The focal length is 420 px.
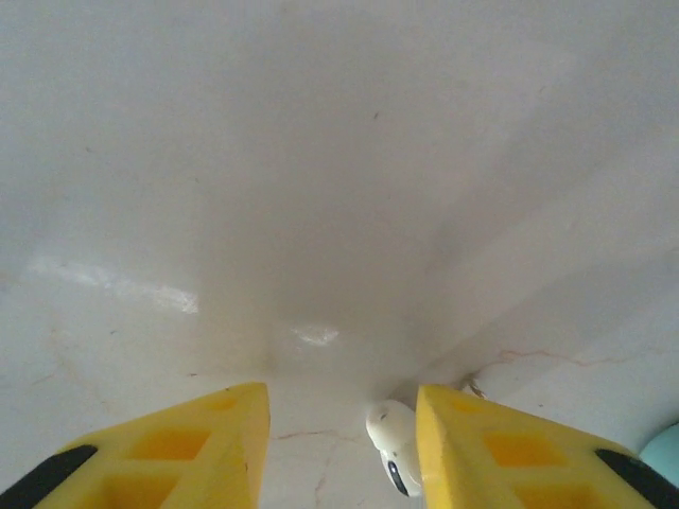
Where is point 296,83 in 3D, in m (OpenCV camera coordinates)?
(-0.008, -0.032, 0.078)

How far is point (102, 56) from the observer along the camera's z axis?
0.245 ft

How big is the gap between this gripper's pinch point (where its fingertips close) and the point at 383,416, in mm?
17

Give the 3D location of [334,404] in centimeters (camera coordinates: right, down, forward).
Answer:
(-0.1, 3.8, 10.7)

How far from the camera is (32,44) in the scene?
0.073 m

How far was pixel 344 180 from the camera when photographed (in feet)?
0.279

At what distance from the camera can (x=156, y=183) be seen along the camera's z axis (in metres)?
0.084

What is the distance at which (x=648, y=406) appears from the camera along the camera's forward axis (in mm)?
112

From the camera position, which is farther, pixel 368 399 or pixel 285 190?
pixel 368 399

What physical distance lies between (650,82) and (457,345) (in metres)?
0.067

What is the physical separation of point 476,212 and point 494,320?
0.028m

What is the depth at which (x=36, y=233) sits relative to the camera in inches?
3.39

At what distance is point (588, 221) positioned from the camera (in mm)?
91

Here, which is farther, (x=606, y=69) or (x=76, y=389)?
(x=76, y=389)

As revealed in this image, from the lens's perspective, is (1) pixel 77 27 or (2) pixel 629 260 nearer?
(1) pixel 77 27

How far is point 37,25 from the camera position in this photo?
72 mm

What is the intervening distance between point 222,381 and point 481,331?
2.53 inches

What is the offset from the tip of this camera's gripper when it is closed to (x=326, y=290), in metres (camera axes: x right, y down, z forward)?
(-0.004, -0.026, 0.000)

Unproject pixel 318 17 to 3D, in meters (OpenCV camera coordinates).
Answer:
(-0.003, -0.042, 0.074)

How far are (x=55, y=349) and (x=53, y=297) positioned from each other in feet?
0.046

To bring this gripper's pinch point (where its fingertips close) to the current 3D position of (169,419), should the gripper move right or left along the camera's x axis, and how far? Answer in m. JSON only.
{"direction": "left", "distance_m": 0.031}

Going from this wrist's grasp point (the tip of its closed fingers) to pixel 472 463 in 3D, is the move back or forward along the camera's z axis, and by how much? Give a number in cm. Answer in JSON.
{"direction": "back", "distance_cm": 3.4}

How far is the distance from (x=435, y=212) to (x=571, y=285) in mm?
38

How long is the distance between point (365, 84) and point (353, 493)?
0.357ft

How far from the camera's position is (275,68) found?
0.251 feet
